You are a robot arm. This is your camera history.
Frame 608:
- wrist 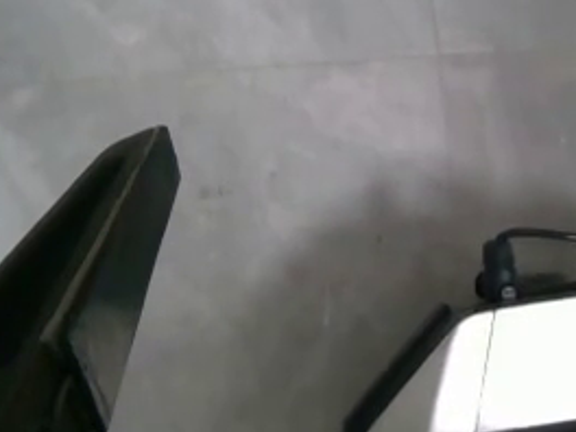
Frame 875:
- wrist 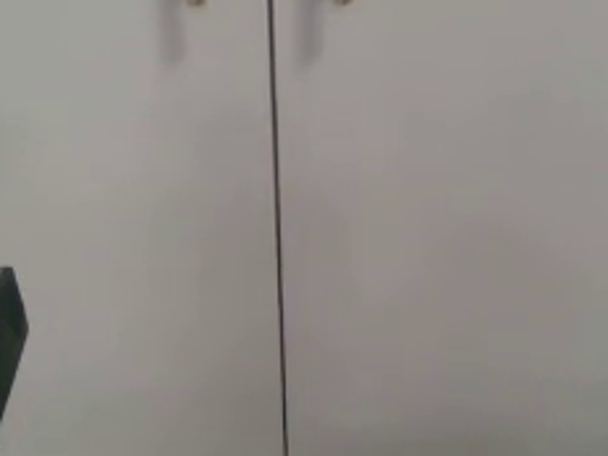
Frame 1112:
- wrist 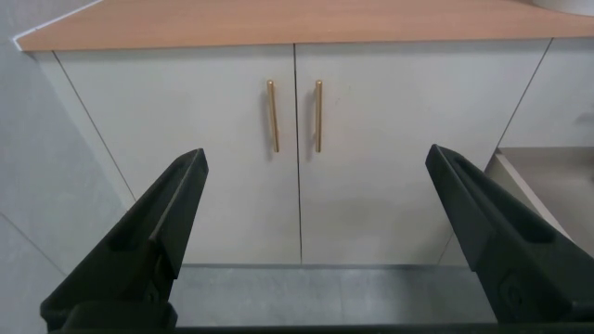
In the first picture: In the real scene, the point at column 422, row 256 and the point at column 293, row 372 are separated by 0.174 m, point to point.
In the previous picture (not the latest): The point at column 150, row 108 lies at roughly 0.519 m from the camera.
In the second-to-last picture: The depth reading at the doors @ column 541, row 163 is 0.543 m.
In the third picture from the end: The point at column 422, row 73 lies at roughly 0.732 m from the camera.
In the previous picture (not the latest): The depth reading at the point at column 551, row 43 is 0.500 m.
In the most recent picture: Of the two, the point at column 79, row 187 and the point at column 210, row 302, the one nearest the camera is the point at column 79, row 187.
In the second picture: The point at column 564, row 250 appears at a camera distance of 0.580 m.
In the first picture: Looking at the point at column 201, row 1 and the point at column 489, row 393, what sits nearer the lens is the point at column 489, row 393.
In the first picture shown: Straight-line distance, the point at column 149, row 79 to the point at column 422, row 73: 0.282 m.
